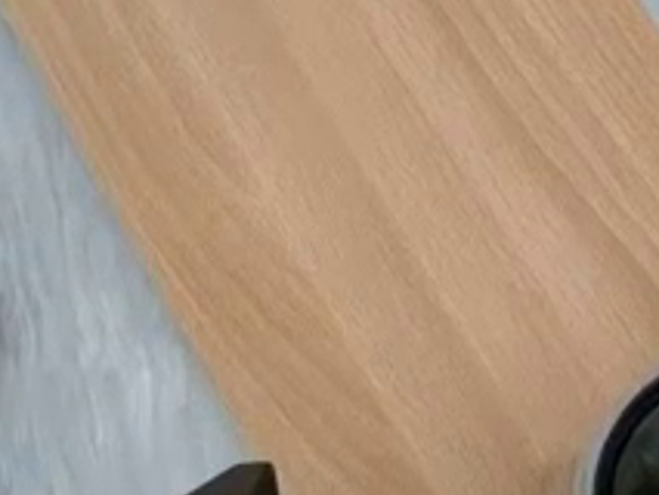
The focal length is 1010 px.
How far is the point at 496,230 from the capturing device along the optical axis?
33.9 centimetres

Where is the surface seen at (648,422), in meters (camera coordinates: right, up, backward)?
(0.055, -0.030, -0.165)

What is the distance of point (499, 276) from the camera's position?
0.33 m

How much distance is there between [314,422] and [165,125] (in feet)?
0.38

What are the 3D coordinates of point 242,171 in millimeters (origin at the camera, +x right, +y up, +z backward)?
(-28, 25, -357)

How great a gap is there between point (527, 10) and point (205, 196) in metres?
0.13

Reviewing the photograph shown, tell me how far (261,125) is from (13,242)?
11.8cm

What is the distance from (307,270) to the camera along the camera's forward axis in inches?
13.56

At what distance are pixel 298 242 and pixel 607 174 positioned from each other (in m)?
0.11

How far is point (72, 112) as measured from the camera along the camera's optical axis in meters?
0.37

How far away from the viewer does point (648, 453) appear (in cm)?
16.4

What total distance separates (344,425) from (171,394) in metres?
0.09

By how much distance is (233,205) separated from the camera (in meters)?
0.35

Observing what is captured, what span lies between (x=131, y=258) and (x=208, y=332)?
0.07m

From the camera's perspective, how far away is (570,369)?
1.057 ft

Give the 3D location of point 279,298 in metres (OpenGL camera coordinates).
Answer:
(-0.015, -0.018, -0.343)

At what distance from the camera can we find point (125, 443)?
383 millimetres

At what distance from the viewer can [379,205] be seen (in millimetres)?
347
